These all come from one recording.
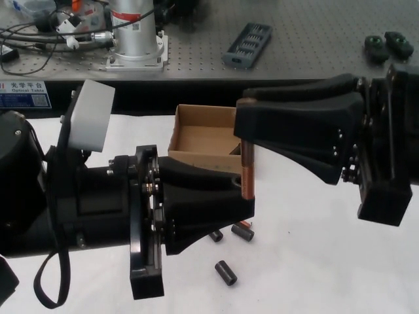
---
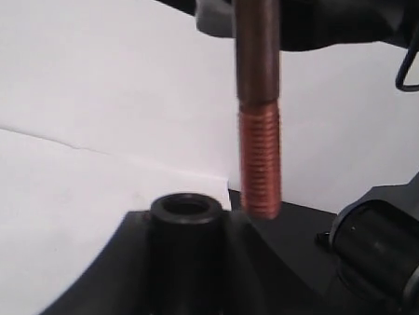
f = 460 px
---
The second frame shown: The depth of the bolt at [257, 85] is 0.104 meters.
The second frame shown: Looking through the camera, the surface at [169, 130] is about 0.734 meters away.
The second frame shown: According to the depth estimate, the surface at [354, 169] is 0.756 meters from the camera.
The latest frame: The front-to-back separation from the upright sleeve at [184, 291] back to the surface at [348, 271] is 0.366 meters.
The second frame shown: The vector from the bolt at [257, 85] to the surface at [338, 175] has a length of 0.688 meters.
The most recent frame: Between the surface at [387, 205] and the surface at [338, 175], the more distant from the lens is the surface at [338, 175].
